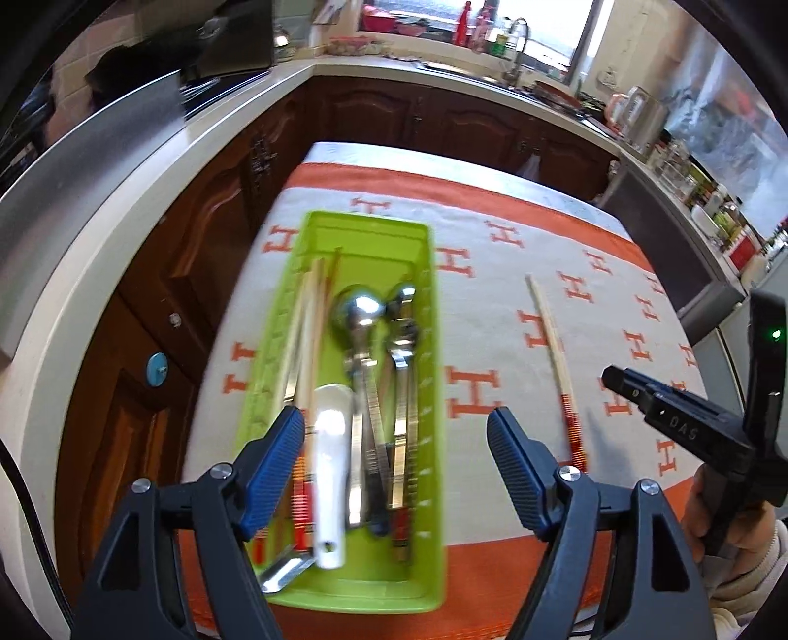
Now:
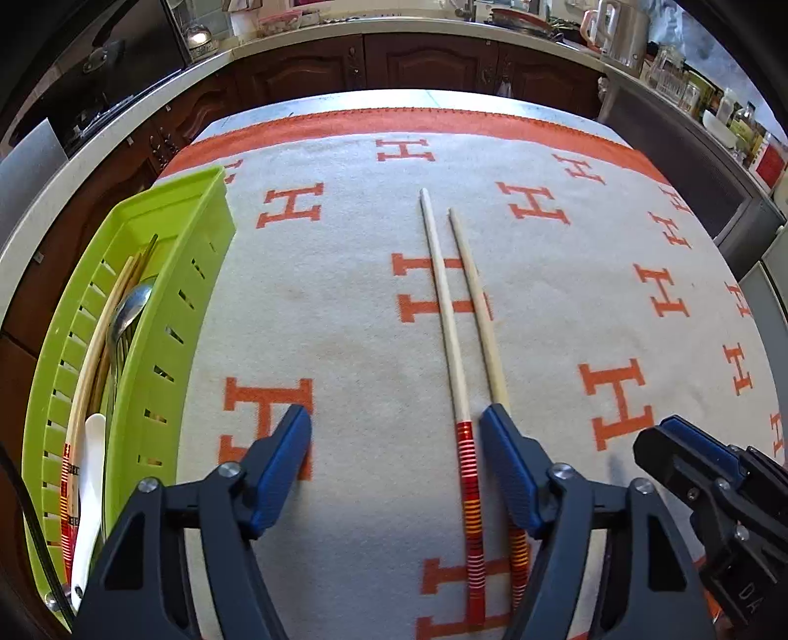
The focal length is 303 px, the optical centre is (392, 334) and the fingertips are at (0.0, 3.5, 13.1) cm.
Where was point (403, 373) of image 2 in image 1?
[533, 371]
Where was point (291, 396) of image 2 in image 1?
[486, 378]
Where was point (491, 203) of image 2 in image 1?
[555, 286]
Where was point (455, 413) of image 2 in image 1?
[560, 390]
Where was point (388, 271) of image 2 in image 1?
[518, 319]
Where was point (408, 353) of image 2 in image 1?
[533, 362]
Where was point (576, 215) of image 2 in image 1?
[596, 297]
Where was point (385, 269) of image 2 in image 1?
[517, 318]
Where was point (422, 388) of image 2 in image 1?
[541, 378]
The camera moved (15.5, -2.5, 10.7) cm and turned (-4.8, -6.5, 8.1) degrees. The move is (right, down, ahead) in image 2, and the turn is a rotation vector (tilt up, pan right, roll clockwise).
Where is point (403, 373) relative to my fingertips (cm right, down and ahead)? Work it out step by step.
Same point in image 1: (533, 371)
Lens distortion: too large to triangulate
Depth ≈ 13.2 cm
Right of the camera = (x - centre x) * depth / focal length = (403 - 392) * 13.2 / 303 = 0.5 cm
Down from the camera = (y - centre y) * depth / focal length = (373 - 334) * 13.2 / 303 = 1.7 cm
Offset = (right, down, depth) - fingertips = (0.5, 1.7, 13.2) - (0.0, 3.5, 13.1) = (0.5, -1.8, 0.1) cm
Between the fingers? maybe
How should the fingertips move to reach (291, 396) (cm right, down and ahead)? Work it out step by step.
Same point in image 1: (486, 378)
Lens distortion: small
Corrected for the turn = (486, 378) rotated by (4.8, 6.5, -8.1) degrees = (528, 337)
Parallax in x = 528 - 291 = 237 px
Pixels from centre = 528 - 392 = 136 px
Depth = (focal length * move right - pixels from centre * move ahead) / parallax = (303 * 15.5 - 136 * 10.7) / 237 = (4696.5 - 1455.2) / 237 = 3241.3 / 237 = 13.7 cm
Right of the camera ≈ -4.8 cm
Down from the camera ≈ 3.0 cm
Offset = (right, down, depth) - fingertips = (-4.8, 3.0, 13.7) - (0.0, 3.5, 13.1) = (-4.8, -0.5, 0.6) cm
Between the fingers? maybe
